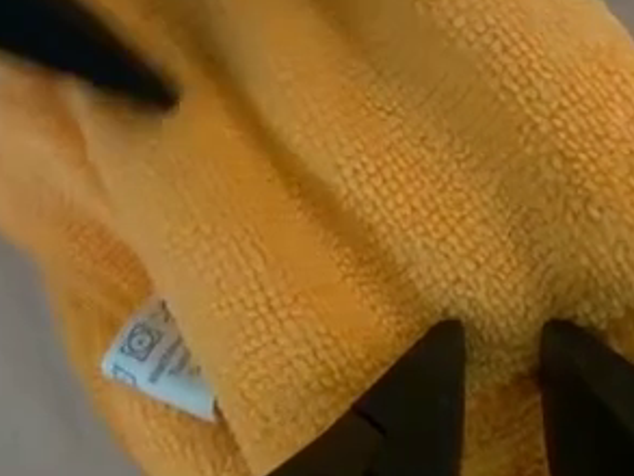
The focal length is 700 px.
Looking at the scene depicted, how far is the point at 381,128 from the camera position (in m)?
0.108

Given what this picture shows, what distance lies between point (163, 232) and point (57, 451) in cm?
6.1

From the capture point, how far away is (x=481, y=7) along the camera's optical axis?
101 mm

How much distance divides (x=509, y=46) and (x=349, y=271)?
0.135 ft

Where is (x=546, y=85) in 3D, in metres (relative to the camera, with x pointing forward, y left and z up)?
(0.096, -0.033, 0.022)

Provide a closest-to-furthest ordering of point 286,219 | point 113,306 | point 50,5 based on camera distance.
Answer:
point 50,5
point 286,219
point 113,306

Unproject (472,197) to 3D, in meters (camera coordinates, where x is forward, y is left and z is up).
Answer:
(0.101, -0.023, 0.006)

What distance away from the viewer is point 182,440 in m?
0.129

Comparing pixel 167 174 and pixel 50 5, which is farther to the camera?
pixel 167 174

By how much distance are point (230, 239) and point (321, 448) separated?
0.168 ft

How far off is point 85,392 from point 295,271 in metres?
0.067

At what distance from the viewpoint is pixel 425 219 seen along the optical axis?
0.103m

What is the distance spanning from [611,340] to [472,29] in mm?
50

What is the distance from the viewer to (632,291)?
91 mm

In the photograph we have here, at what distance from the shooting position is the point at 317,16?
0.114m

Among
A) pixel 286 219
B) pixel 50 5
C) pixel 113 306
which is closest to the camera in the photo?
pixel 50 5

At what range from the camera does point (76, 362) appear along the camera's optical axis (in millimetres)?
145

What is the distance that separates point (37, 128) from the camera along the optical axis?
0.445 feet

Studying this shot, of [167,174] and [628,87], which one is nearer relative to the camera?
[628,87]

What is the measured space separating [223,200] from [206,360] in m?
0.025

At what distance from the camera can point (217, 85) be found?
12.0cm

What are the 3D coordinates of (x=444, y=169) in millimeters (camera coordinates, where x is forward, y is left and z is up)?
(104, -19, 10)

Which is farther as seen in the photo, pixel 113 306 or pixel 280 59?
pixel 113 306
